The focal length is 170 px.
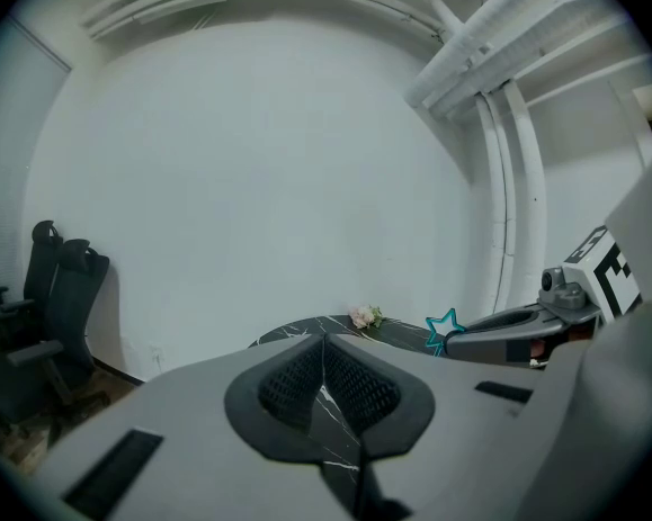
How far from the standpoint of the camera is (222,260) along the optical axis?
0.718m

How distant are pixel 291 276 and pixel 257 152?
24.43 inches

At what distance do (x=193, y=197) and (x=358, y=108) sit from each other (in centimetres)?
100.9

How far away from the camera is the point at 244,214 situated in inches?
28.18

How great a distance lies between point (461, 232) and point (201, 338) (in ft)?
5.629

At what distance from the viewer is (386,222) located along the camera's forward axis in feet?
2.800

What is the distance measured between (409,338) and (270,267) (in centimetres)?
68.7

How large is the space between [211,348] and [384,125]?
1575mm

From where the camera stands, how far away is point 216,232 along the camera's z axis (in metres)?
0.699

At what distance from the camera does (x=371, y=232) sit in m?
0.840

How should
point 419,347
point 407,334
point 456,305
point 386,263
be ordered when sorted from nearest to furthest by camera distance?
point 419,347
point 407,334
point 386,263
point 456,305

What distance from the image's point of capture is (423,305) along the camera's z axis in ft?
3.164

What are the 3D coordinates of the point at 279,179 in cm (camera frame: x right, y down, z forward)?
(-21.5, -37.8, 72.7)

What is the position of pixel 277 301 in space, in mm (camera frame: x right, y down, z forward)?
(-230, 195, 786)

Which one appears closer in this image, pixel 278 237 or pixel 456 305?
pixel 278 237

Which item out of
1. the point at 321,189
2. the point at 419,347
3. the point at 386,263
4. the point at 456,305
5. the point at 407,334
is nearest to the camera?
the point at 419,347

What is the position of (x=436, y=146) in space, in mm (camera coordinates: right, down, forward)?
(746, -756, 889)

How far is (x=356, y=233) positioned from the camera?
824 millimetres

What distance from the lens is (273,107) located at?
0.674 meters

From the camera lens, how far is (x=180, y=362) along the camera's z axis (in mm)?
722

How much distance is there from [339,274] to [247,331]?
54.4cm

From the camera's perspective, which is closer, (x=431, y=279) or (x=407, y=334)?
(x=407, y=334)

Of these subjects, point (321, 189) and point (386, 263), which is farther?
point (386, 263)
